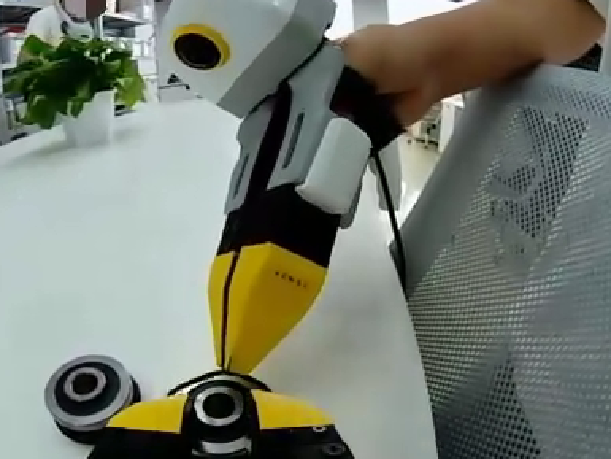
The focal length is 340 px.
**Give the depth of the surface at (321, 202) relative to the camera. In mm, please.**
114 mm

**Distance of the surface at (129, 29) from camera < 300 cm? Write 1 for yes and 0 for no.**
0

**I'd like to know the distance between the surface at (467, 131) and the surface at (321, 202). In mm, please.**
196 mm

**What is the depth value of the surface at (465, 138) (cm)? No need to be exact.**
24 cm

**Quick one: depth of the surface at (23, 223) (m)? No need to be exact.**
0.28 m

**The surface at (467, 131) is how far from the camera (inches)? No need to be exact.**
10 in

